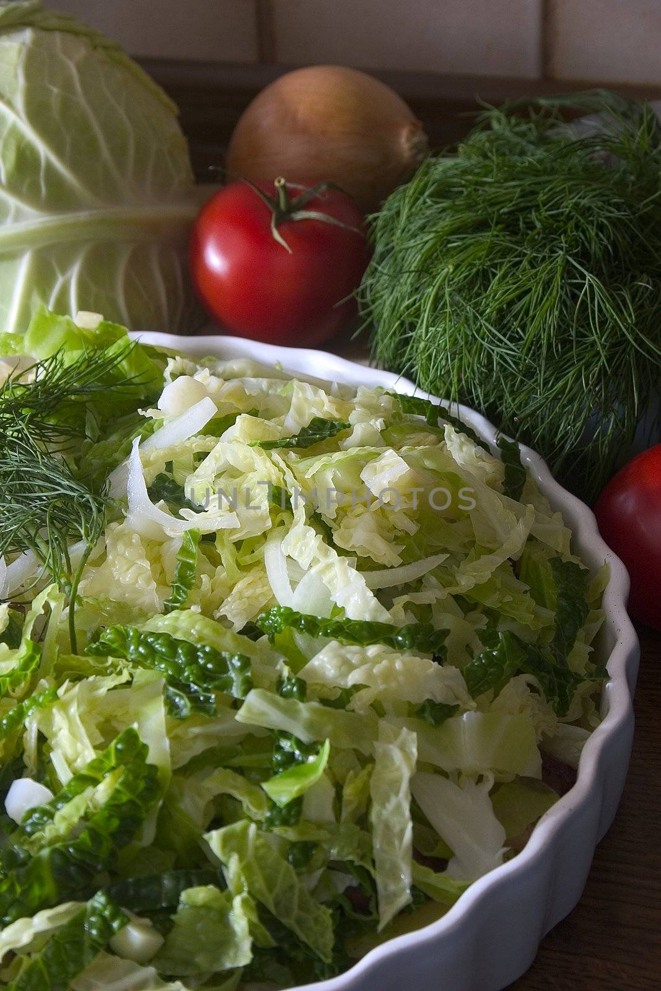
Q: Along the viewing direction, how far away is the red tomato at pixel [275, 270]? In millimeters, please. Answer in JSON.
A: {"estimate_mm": 573}
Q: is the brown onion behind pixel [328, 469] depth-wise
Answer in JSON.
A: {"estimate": true}
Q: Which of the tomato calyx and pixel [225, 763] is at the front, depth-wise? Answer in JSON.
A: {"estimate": "pixel [225, 763]"}
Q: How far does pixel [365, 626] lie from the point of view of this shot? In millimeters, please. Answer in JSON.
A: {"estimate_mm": 407}
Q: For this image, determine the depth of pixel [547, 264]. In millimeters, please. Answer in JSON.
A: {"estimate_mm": 484}
